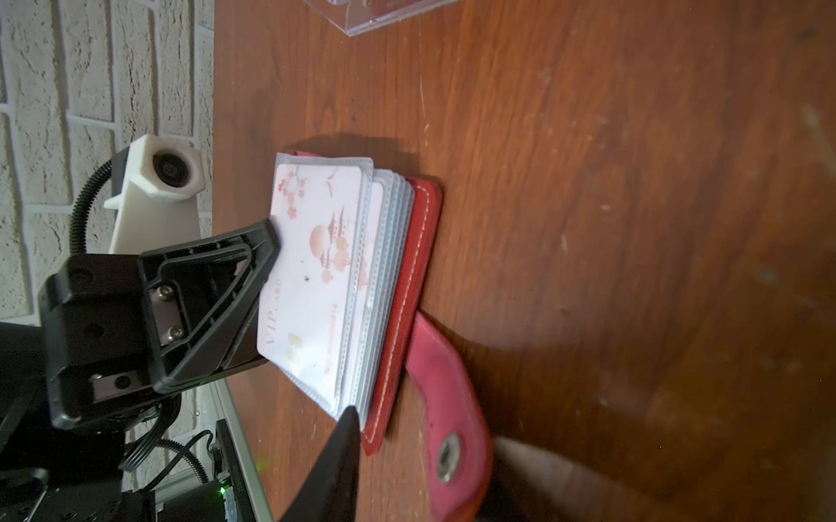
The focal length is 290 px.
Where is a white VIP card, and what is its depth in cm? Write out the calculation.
Pixel: (315, 209)
Edges: (296, 378), (321, 165)
Size in pixels = sqrt((321 - 296)^2 + (378 - 165)^2) = 214 px
Physical size: about 8.6 cm
Depth = focal length * physical size / size in pixels = 290 * 8.6 / 214 = 11.7 cm
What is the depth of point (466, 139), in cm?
9.0
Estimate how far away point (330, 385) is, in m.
0.113
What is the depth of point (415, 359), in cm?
10.4
